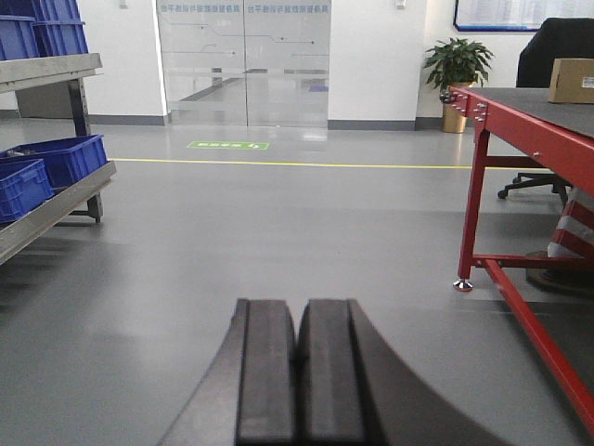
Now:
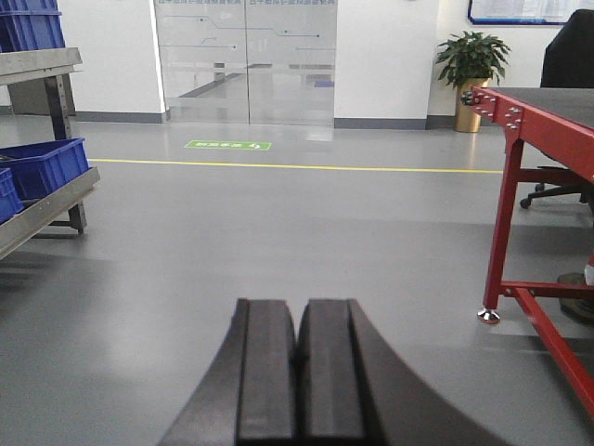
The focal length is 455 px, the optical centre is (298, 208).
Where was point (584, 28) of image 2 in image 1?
[554, 34]
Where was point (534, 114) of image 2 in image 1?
[496, 108]
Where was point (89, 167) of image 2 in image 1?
[107, 161]
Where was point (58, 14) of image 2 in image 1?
[81, 23]
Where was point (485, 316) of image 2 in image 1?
[460, 285]
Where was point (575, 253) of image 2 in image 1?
[544, 235]
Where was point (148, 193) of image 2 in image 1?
[156, 188]
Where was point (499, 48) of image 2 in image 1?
[483, 54]
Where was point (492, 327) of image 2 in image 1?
[465, 294]
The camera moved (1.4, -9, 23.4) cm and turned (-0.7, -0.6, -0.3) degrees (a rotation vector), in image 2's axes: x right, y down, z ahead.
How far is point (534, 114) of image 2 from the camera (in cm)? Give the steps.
Match in image 1: (496, 108)
Lens distortion: small
Without the rotation = (496, 108) rotated by (0.7, 0.6, 0.3) degrees = (503, 103)
Parallax in x = 503 - 534 = -31 px
Pixels from centre = 503 - 298 = 205 px
Depth = (focal length · move right - pixels from centre · move ahead) / parallax = (455 · 1.4 - 205 · 23.4) / (-31) = (637 - 4797) / (-31) = -4160 / (-31) = 134.2 cm
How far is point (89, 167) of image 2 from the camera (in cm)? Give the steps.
Match in image 1: (107, 161)
Lens distortion: small
Without the rotation = (107, 161) rotated by (0.7, 0.6, 0.3) degrees = (113, 155)
Parallax in x = 113 - 89 = 24 px
Pixels from centre = 113 - 298 = -185 px
Depth = (focal length · move right - pixels from centre · move ahead) / parallax = (455 · 1.4 - (-185) · 23.4) / 24 = (637 - (-4329)) / 24 = 4966 / 24 = 206.9 cm
